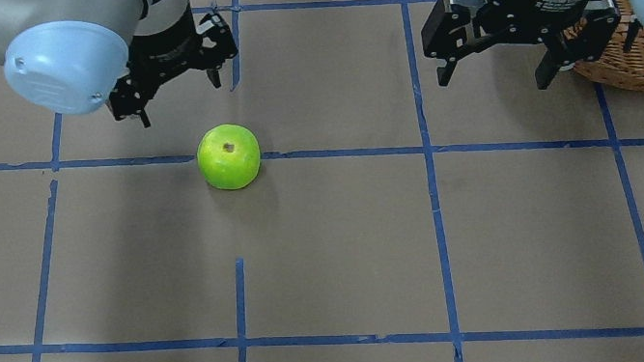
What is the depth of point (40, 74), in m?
0.45
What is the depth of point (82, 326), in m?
0.80
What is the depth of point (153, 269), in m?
0.83
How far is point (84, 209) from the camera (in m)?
0.87
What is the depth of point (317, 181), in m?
0.86
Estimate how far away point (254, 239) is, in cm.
83.4
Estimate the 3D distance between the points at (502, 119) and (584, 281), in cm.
22.4
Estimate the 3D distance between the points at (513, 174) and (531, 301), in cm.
16.3
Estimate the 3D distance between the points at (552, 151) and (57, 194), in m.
0.64
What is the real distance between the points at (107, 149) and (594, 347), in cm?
63.3
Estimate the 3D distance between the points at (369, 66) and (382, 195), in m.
0.19
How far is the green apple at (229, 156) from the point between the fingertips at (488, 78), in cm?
30.7
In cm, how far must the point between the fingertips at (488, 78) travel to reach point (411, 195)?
24.1
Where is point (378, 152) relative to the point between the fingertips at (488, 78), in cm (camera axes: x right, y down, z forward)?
-5.1, 6.4, 23.4
